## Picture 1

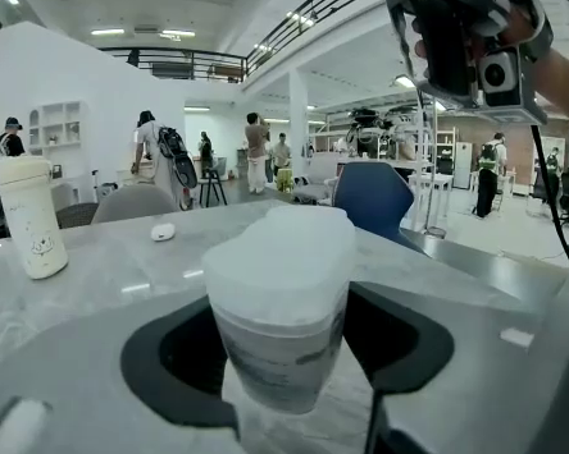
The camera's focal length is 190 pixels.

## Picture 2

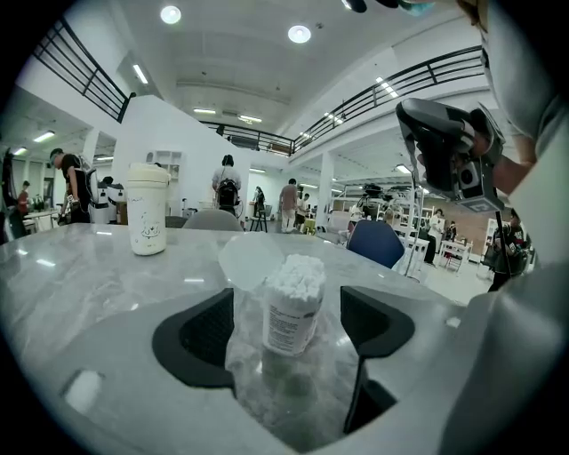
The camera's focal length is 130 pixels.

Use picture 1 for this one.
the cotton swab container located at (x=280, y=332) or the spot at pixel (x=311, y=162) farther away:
The spot at pixel (x=311, y=162)
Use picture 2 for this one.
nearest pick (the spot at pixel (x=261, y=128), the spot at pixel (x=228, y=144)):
The spot at pixel (x=228, y=144)
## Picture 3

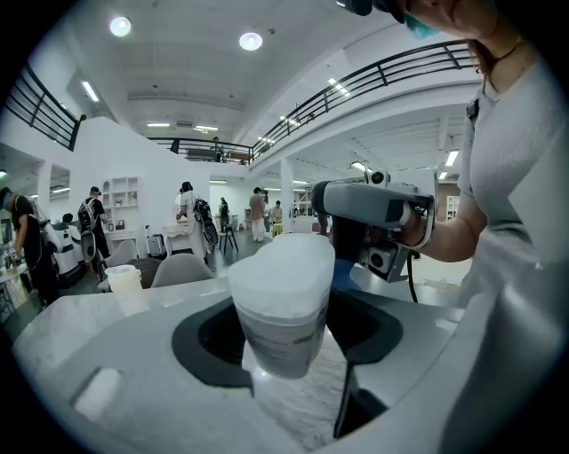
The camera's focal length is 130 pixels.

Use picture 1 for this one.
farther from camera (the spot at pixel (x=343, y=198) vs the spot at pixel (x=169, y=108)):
The spot at pixel (x=169, y=108)
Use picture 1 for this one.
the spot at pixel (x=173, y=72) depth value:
3.48 meters
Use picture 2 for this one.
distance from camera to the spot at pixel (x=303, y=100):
4.46 meters
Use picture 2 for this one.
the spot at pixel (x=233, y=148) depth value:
3.11 meters
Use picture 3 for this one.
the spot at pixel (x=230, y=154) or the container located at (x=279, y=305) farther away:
The spot at pixel (x=230, y=154)
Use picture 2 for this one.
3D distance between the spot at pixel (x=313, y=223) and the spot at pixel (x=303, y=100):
5.21 meters
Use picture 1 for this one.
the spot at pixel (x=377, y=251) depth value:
0.30 meters
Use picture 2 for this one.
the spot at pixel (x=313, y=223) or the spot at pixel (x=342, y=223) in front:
The spot at pixel (x=342, y=223)
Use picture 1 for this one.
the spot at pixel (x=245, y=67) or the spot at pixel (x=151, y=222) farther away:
The spot at pixel (x=245, y=67)
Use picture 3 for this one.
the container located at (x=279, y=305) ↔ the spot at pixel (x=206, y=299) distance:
0.44 meters
